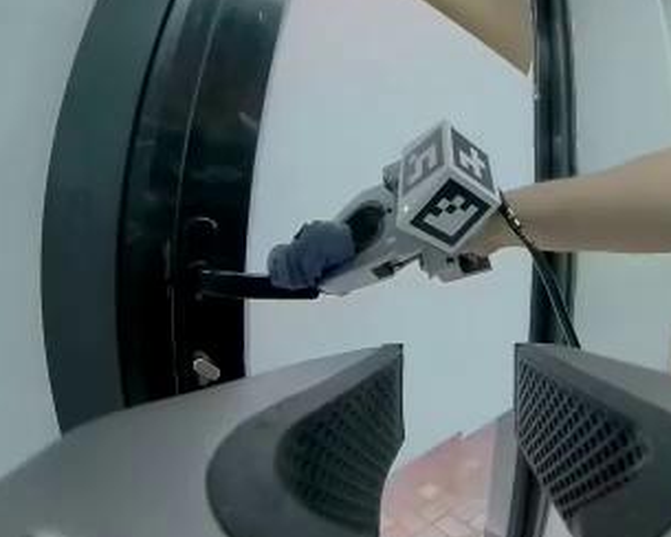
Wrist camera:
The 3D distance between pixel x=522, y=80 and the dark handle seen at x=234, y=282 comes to 30.7 in.
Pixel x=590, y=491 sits 2.7 in from the camera.
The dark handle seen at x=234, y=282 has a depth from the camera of 13.6 in.
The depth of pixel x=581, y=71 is 25.3 in.
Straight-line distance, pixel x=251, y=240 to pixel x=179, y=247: 3.5 in.
